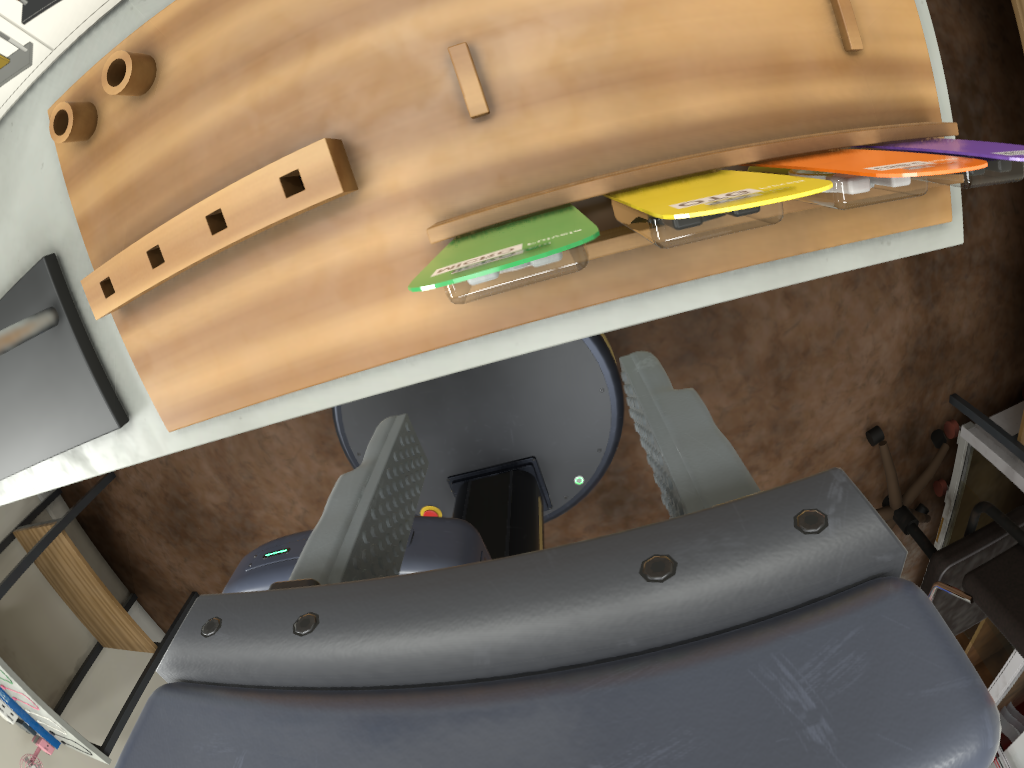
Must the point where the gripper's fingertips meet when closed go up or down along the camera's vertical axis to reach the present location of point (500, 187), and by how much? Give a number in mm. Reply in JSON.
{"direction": "up", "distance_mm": 110}

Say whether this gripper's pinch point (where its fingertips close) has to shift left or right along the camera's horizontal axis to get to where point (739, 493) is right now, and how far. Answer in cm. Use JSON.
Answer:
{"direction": "right", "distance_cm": 3.8}

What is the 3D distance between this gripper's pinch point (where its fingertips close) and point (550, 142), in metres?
0.156

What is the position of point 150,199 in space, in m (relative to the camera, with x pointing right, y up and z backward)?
(-0.229, 0.117, -0.248)

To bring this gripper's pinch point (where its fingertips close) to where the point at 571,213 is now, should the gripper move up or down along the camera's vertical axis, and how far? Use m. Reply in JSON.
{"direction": "up", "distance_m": 0.078}

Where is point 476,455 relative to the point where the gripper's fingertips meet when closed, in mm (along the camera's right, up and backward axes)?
(-72, -132, -833)

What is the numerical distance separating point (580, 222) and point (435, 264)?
0.172 ft

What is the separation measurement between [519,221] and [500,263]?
0.325 ft

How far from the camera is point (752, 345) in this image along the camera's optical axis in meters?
1.140

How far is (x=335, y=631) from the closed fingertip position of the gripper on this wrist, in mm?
101

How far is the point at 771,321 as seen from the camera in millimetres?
1112

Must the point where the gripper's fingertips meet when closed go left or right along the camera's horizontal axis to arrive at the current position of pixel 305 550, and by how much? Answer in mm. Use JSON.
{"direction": "left", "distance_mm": 49}

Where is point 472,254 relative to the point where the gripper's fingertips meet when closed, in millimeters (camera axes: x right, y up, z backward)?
(-16, 53, -12)

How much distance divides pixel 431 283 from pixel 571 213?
8.5 cm

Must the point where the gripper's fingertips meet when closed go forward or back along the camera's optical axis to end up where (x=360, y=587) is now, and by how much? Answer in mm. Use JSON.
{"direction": "back", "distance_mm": 86}

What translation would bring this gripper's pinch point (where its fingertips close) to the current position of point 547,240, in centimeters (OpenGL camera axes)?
(0.9, 5.2, 0.8)

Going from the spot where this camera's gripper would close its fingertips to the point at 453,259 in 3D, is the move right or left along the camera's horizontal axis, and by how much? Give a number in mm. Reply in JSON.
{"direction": "left", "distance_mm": 22}

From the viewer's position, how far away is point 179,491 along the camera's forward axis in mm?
1405

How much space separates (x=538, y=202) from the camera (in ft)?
0.735

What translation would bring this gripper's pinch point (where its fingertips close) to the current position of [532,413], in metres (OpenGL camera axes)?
(0.036, -0.046, -0.791)
